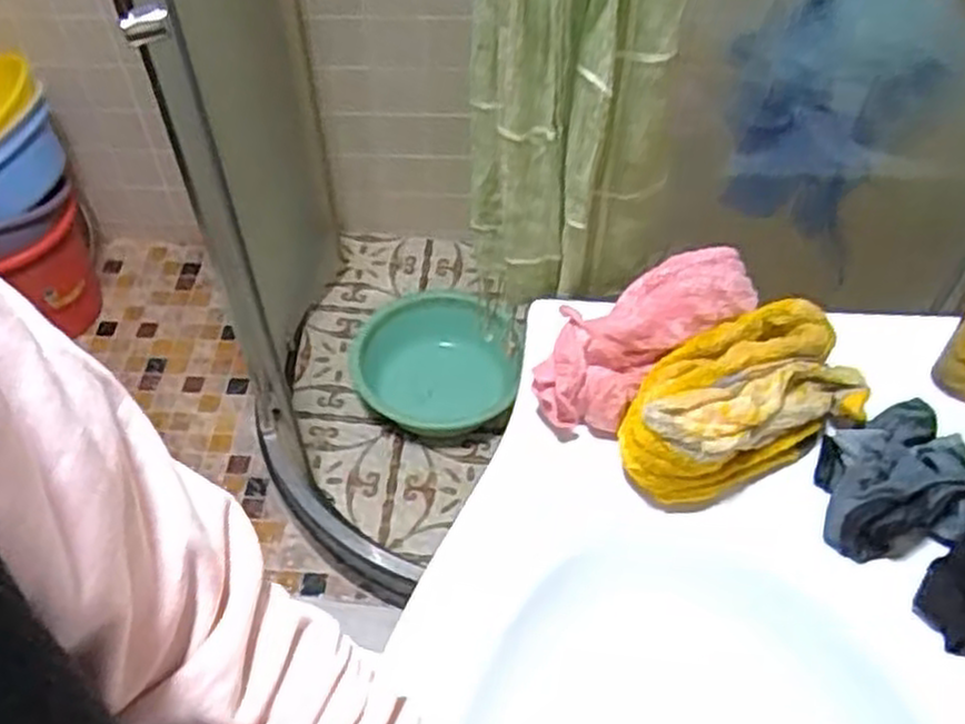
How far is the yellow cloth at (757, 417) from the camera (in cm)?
59.9
